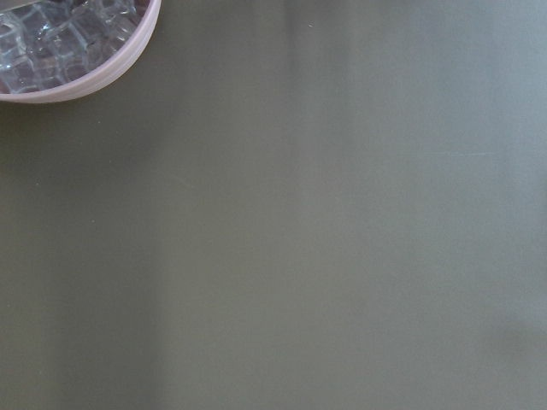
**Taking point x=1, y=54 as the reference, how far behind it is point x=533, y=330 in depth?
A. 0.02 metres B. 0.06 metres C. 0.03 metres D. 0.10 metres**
D

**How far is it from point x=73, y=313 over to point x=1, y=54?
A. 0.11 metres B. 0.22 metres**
B

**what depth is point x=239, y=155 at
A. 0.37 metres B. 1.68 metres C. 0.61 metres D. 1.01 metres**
A

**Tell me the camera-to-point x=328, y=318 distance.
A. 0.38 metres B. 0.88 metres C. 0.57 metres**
A

